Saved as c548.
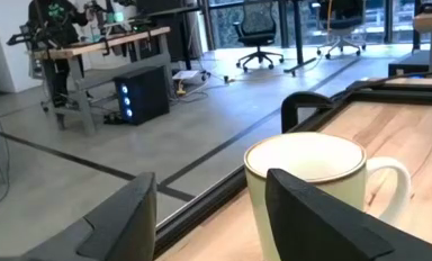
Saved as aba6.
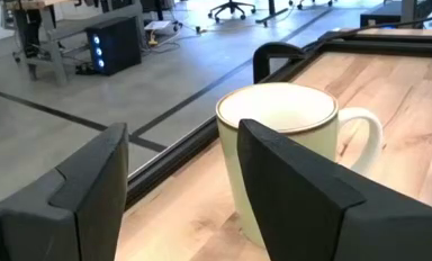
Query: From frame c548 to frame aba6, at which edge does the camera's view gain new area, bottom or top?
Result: bottom
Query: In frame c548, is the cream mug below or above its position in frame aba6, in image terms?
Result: below
